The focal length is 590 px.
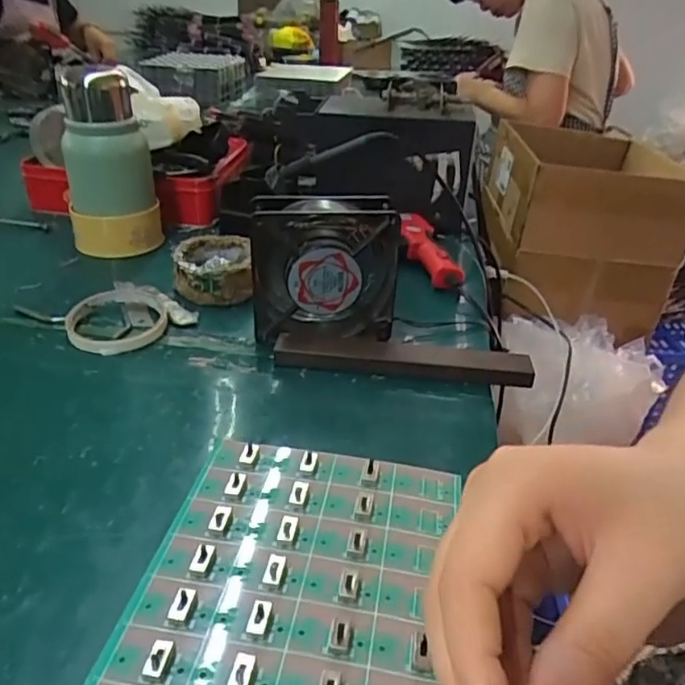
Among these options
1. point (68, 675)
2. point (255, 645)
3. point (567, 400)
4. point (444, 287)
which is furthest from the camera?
point (567, 400)

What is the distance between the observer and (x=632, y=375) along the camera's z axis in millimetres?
816

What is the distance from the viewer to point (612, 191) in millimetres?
904

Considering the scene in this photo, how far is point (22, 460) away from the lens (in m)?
0.38

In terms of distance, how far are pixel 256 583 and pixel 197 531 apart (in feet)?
0.13

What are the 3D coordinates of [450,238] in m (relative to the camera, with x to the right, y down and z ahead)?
(0.127, -0.123, 0.700)

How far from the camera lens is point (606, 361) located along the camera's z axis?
0.83 m

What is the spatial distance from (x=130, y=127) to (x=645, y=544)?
60.0 cm

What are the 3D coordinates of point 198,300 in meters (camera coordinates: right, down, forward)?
(-0.136, -0.039, 0.560)

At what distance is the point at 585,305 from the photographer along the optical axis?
0.95 metres

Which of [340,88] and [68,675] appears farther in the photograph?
[340,88]

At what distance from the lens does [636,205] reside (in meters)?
0.91

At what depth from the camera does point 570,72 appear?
1263 millimetres

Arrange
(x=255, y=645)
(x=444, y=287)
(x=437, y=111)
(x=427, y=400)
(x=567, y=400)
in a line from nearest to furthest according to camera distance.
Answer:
(x=255, y=645) < (x=427, y=400) < (x=444, y=287) < (x=437, y=111) < (x=567, y=400)

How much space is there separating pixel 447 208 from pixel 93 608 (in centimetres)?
56.3

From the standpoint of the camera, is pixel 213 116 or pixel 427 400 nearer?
pixel 427 400

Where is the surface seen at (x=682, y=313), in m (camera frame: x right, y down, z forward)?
(0.654, -0.057, 1.138)

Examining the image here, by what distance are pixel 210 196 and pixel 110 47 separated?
135.1cm

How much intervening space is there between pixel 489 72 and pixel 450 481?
150.8 cm

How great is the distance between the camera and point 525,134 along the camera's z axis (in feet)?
3.67

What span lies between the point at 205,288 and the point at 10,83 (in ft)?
3.17

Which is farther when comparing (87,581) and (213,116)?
(213,116)

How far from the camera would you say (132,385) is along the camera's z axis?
457mm
